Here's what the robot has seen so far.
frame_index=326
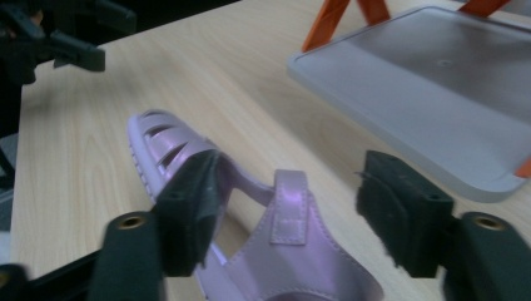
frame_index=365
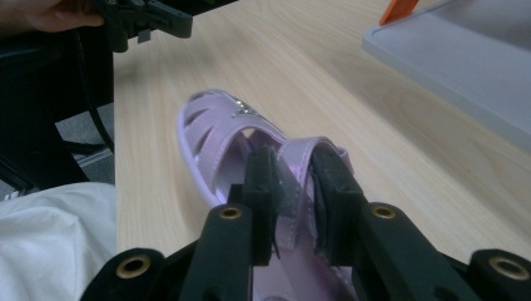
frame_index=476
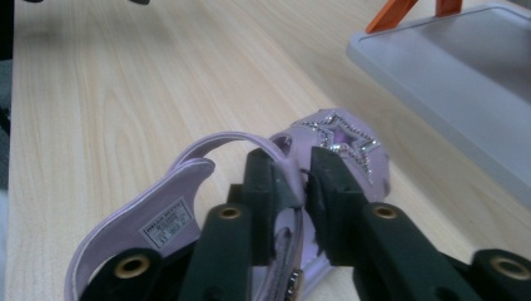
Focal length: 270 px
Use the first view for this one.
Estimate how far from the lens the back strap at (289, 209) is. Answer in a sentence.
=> The back strap at (289, 209) sits about 10.8 centimetres away.
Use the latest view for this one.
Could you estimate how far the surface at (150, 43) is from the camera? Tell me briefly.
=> About 26.0 centimetres from the camera.
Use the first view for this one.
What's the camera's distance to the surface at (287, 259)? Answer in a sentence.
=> The camera is 10.0 centimetres from the surface at (287, 259).
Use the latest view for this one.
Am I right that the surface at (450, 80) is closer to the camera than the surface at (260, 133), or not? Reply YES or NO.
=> NO
